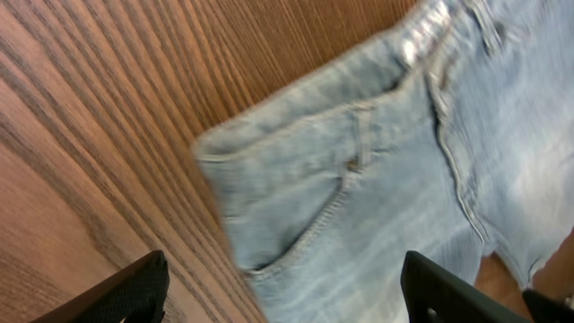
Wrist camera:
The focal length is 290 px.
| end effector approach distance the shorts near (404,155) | 15.6 centimeters |
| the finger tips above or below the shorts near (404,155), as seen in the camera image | below |
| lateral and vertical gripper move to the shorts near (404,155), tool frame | right 10.0 centimeters and down 3.2 centimeters |
